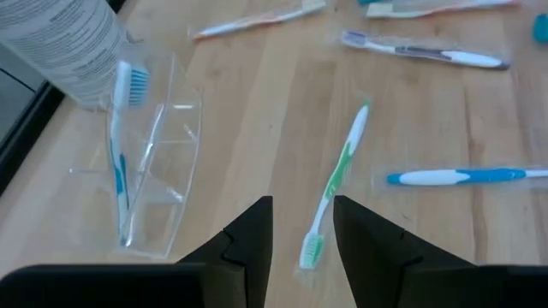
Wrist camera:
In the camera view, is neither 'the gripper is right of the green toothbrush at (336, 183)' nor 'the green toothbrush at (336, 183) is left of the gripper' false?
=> no
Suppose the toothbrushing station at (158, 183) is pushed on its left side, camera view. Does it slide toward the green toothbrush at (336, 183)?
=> yes
